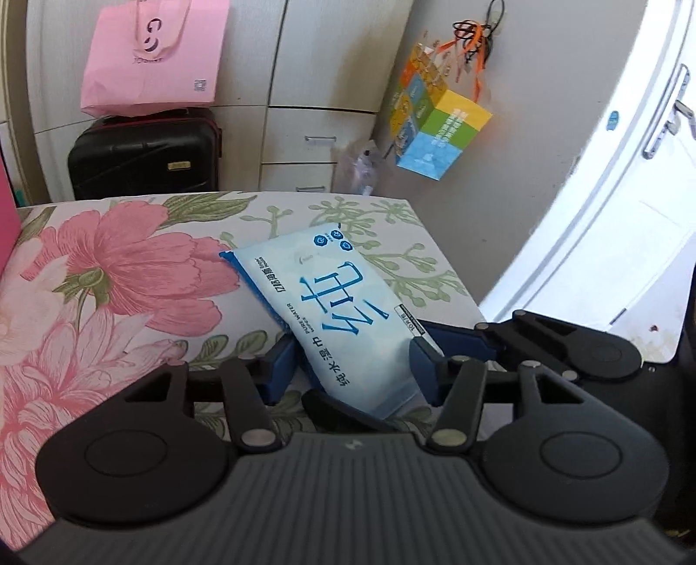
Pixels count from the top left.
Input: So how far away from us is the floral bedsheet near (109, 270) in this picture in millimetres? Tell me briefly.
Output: 164 mm.
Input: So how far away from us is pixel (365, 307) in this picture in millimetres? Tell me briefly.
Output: 171 mm.
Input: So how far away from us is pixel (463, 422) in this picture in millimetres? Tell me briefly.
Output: 62 mm.
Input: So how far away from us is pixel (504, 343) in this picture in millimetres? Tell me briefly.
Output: 145 mm.
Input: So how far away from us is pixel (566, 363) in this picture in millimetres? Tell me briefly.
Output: 119 mm.
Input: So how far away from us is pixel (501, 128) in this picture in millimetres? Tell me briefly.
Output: 512 mm.
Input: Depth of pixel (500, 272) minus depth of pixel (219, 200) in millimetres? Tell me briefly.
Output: Close to 321 mm.
